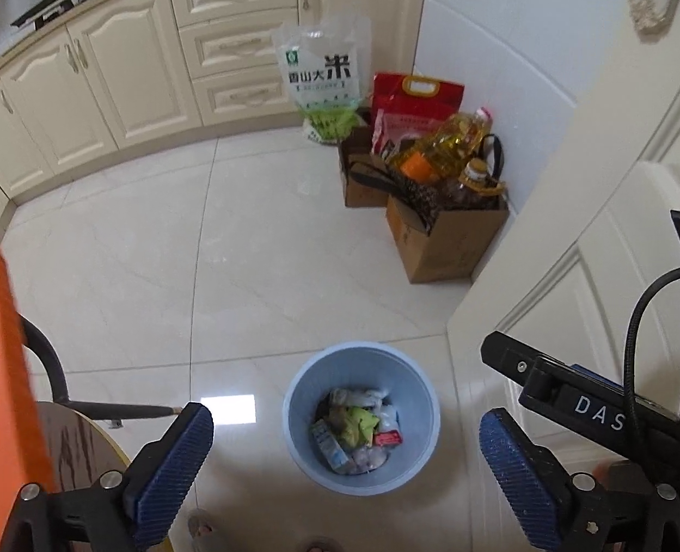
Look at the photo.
The depth of pixel 206,80 is 106.2 centimetres.
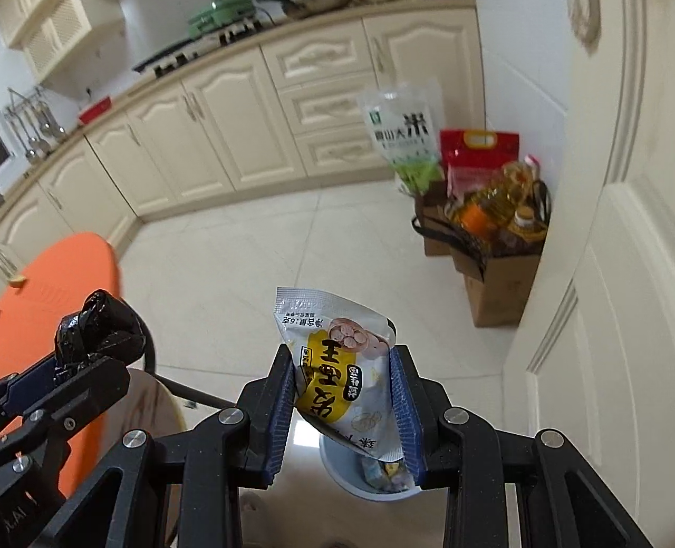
The depth of pixel 552,285 is 41.3 centimetres.
